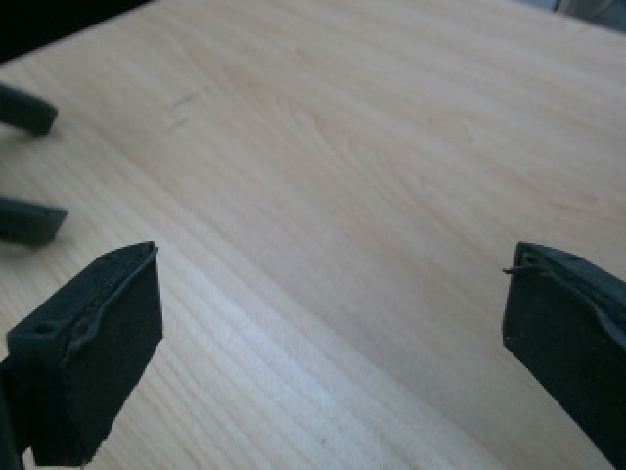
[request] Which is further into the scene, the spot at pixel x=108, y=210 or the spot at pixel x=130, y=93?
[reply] spot at pixel x=130, y=93
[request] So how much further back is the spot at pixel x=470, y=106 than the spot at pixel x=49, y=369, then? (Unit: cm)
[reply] 22.6
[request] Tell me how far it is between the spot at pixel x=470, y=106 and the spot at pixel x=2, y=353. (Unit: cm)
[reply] 29.7
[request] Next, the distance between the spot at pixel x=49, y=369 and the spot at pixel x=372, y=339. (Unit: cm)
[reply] 14.5
